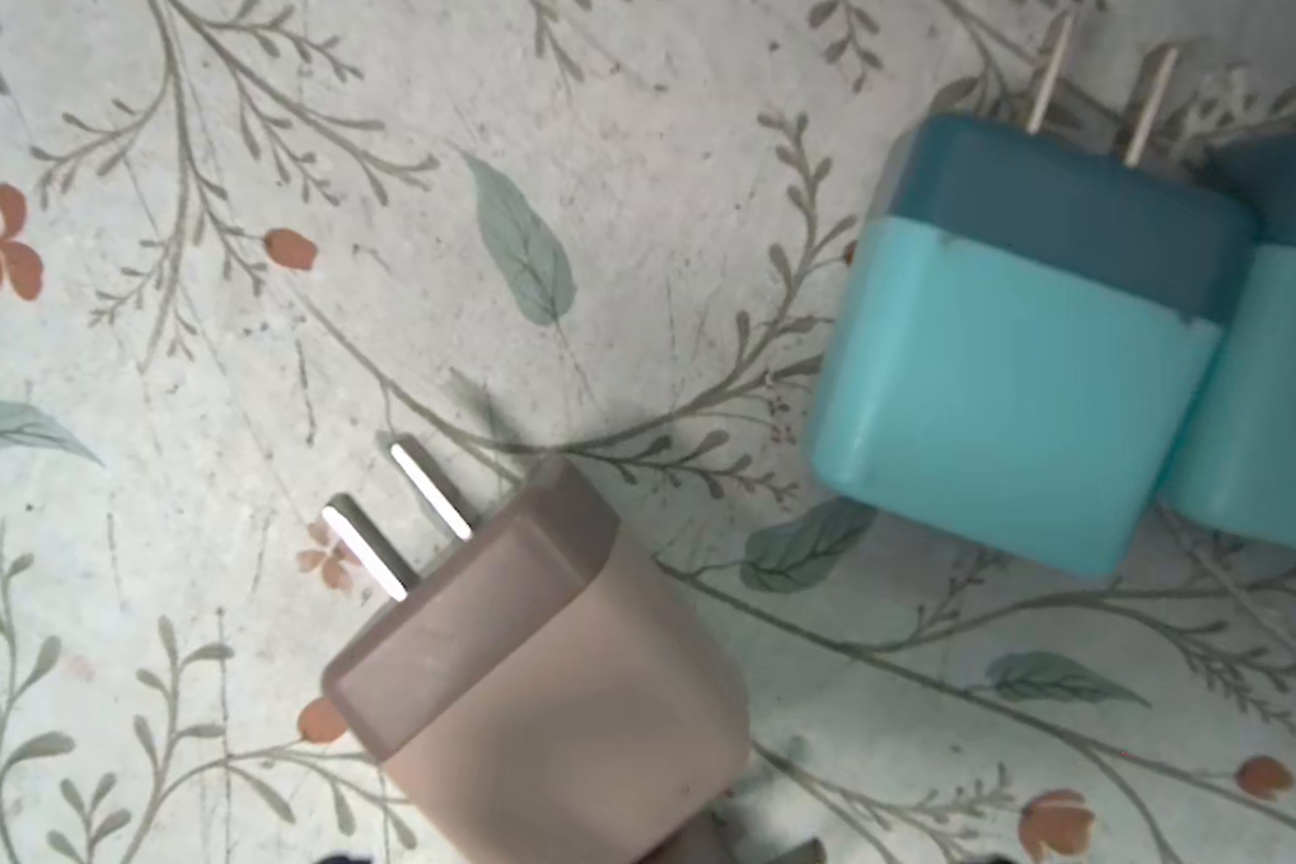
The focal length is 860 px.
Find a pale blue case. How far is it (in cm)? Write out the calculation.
Pixel: (1046, 274)
Endpoints: (850, 286), (1191, 399)
Size in pixels = √((1191 - 850)² + (399 - 286)²) = 359 px
Physical size ≈ 4.2 cm
Distance = focal length × physical size / size in pixels = 860 × 4.2 / 359 = 10.1 cm
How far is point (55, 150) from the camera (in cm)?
13.1
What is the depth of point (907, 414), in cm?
10.3
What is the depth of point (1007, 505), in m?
0.104
